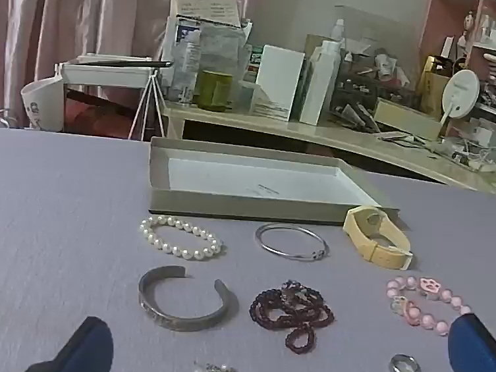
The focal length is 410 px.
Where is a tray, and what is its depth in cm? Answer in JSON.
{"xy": [194, 178], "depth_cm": 51.0}
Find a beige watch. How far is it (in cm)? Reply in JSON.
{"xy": [367, 222], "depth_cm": 44.5}
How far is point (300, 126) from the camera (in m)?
1.064
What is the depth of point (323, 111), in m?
1.172
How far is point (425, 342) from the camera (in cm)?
29.9
